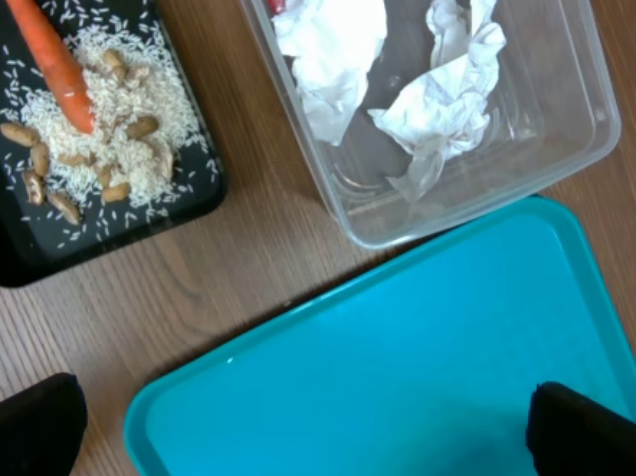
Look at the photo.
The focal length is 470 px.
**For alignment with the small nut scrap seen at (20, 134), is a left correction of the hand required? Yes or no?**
Yes.

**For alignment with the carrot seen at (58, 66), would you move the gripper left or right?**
Left for the carrot seen at (58, 66).

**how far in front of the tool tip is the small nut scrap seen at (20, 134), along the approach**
10.6 inches.

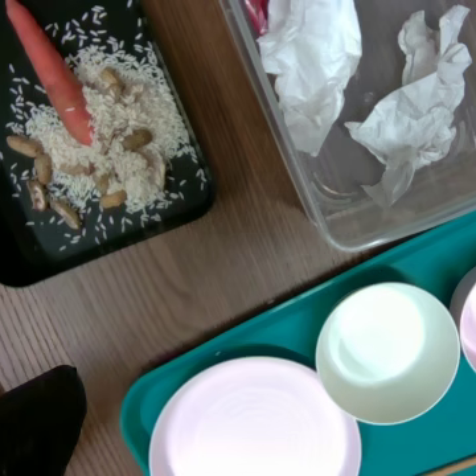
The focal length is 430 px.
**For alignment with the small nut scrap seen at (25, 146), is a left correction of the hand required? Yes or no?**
Yes.

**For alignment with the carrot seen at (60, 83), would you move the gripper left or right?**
Left for the carrot seen at (60, 83).

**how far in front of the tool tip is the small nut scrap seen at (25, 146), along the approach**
10.6 inches.

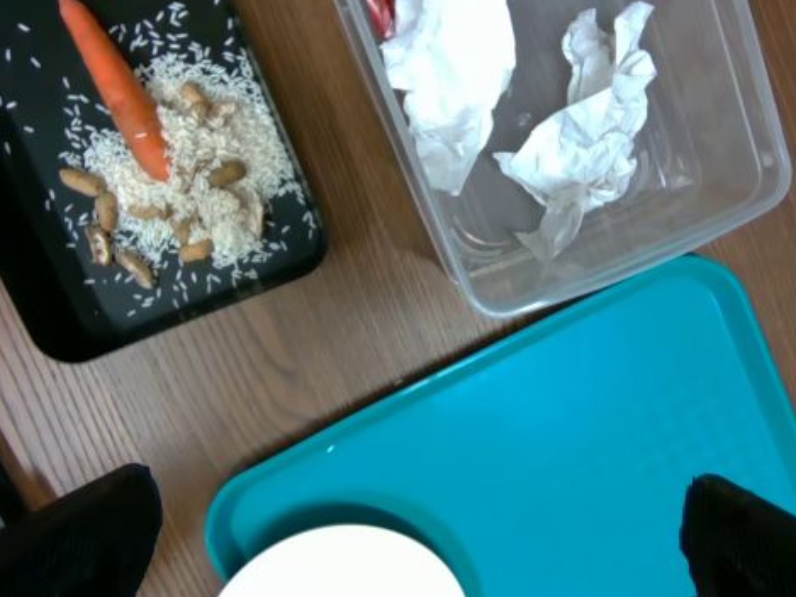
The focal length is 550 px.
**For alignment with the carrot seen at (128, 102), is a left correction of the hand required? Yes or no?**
Yes.

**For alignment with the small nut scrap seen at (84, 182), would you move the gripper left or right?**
Left for the small nut scrap seen at (84, 182).

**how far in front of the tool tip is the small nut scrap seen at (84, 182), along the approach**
10.6 inches.

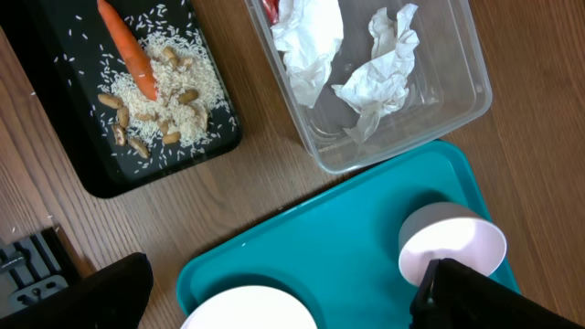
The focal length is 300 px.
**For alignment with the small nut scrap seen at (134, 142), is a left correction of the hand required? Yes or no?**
Yes.

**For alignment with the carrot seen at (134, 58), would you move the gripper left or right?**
Left for the carrot seen at (134, 58).

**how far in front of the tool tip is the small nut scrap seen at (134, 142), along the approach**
10.1 inches.

